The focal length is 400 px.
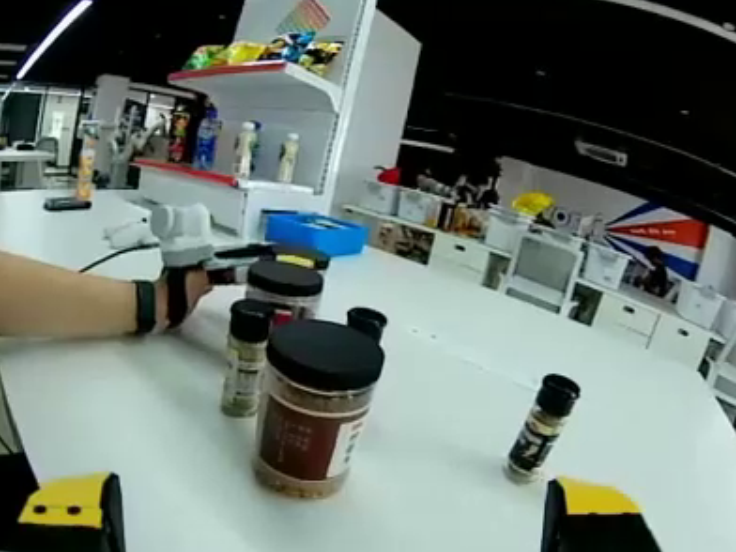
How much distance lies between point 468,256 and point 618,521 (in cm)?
257.3

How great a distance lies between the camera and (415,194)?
2822 mm

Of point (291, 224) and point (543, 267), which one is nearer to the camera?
point (291, 224)

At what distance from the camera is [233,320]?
0.336 metres

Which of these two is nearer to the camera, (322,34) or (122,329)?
(122,329)

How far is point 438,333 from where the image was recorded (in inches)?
28.08

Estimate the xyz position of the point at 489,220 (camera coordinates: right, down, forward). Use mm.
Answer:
(783, -359, 2462)

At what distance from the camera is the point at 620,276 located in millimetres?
2048

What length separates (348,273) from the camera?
3.242 ft

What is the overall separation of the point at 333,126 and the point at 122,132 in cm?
482.5

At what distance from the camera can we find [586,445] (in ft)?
1.391

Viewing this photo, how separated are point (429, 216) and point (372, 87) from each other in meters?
1.323

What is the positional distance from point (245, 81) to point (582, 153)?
636.1cm

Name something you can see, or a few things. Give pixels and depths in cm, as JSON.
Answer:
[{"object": "small spice bottle", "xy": [246, 363], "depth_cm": 34.0}]

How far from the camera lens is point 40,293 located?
30.8 centimetres

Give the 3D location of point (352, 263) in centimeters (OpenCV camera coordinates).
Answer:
(-4.4, -3.4, 110.6)

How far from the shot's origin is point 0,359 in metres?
0.286

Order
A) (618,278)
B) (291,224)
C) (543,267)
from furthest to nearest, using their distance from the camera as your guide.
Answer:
(543,267), (618,278), (291,224)
